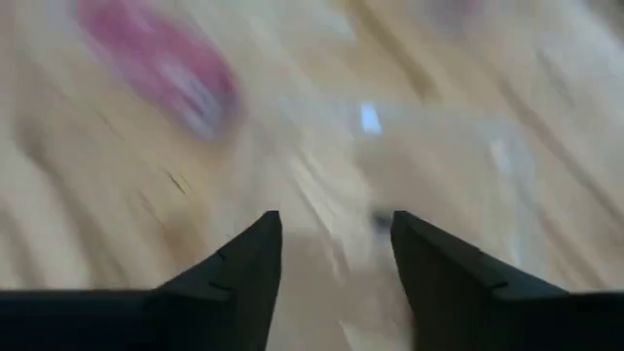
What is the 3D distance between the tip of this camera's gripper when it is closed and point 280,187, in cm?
10.1

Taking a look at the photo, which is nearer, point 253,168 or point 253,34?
point 253,168

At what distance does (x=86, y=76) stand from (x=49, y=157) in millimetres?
60

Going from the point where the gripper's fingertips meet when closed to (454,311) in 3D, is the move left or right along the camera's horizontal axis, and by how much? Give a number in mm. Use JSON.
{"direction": "right", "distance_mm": 20}

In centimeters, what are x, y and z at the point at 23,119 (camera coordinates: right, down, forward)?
(-18.8, -3.7, 20.6)

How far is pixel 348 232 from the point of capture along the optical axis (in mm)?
200

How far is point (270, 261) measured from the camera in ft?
0.250

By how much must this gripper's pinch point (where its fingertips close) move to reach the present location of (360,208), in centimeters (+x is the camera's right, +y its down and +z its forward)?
(2.1, 0.2, 9.6)

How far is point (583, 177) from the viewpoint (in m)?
0.220

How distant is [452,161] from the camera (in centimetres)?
21.7

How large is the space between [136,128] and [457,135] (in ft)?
0.717

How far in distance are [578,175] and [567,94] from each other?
0.211ft

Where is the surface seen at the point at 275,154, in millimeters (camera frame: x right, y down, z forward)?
(-24, -14, 211)

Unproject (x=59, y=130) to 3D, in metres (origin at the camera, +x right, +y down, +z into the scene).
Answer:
(-0.164, -0.030, 0.206)

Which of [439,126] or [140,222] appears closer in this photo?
[140,222]

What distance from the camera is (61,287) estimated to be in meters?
0.182

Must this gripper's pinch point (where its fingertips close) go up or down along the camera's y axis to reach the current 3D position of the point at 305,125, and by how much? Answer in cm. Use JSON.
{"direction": "up", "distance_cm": 5.3}

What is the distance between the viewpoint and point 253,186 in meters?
0.204

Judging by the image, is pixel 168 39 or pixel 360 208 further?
pixel 168 39

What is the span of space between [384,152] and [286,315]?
12.0 centimetres

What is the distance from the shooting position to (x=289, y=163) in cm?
21.0

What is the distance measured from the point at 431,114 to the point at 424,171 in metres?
0.043

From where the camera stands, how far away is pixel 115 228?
0.192 m

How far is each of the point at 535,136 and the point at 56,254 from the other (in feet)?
1.060

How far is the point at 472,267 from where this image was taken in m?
0.067
